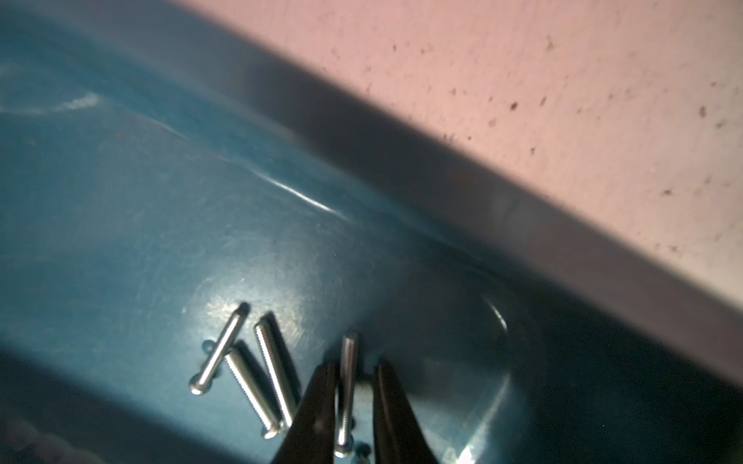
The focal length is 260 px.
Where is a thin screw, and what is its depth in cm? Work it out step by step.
Location: (199, 384)
Edges: (193, 394), (248, 307)
Apparent size = sqrt((248 - 193)^2 + (394 - 307)^2) = 103 px
Actual size: about 3.9 cm
Depth = focal length * actual size / apparent size = 260 * 3.9 / 103 = 9.8 cm
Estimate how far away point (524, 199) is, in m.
0.084
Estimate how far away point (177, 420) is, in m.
0.106
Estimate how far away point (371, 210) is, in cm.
8.5
